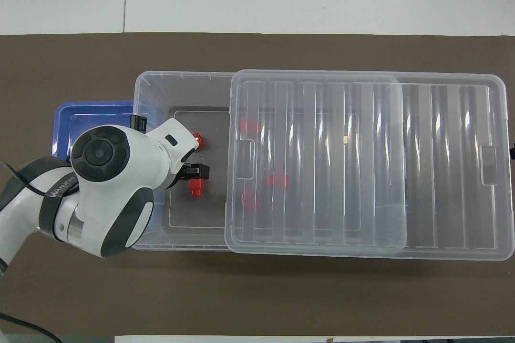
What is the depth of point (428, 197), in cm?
67.1
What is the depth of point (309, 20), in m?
0.910
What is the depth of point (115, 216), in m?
0.411
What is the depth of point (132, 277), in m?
0.821
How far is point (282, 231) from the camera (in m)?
0.667
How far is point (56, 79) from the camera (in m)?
0.885
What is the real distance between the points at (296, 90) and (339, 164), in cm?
18.4
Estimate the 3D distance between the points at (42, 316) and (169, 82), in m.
0.673
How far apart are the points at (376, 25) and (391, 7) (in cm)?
7.0
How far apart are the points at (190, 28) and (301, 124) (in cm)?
46.2
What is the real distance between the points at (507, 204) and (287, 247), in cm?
44.8
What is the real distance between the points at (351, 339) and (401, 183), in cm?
41.7
